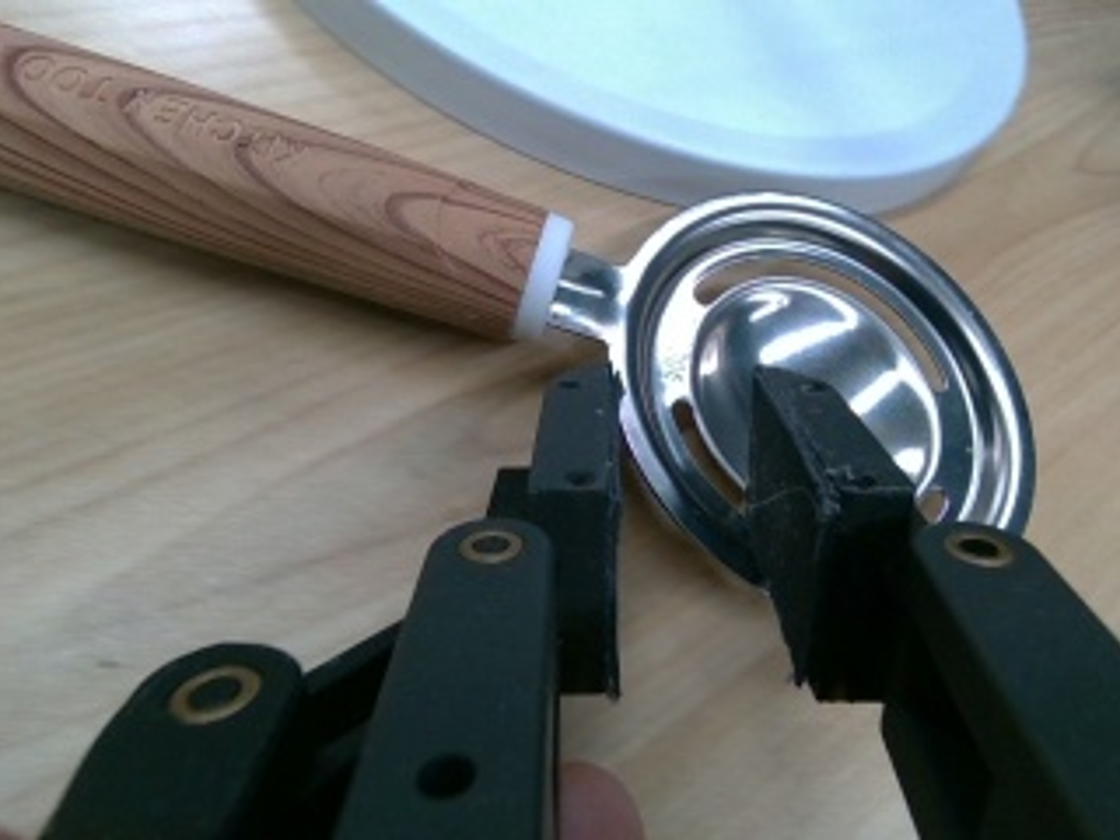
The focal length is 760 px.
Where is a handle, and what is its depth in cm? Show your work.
Pixel: (82, 131)
Edge pixels: (181, 240), (228, 98)
Span in the image = √((228 − 181)² + (240 − 98)²) = 150 px
Real span ≈ 2.0 cm
Depth = focal length × real span / span in the image = 760 × 2.0 / 150 = 10.1 cm
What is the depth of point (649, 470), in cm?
9.5
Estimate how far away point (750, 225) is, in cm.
11.9
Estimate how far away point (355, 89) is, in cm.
13.1
